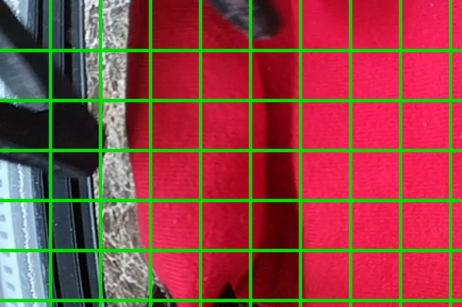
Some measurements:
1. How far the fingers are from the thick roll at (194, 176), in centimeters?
3
